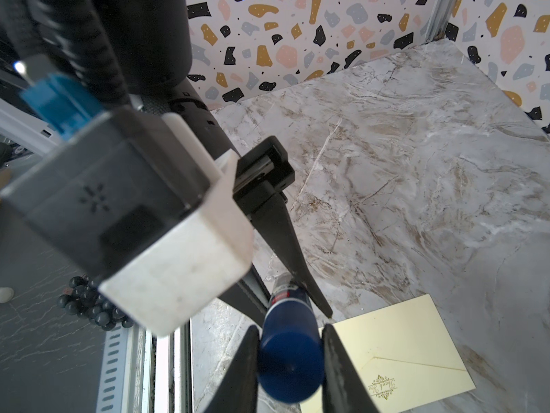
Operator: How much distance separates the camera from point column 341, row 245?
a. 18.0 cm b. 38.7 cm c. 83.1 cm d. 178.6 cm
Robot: b.
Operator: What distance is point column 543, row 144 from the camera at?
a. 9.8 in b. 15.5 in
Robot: b.
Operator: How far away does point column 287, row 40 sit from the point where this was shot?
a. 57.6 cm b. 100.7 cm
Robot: a.
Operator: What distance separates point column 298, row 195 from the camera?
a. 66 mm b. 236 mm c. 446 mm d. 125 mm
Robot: c.
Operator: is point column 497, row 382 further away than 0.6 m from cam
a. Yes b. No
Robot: b.
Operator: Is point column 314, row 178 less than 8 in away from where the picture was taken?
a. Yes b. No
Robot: b.
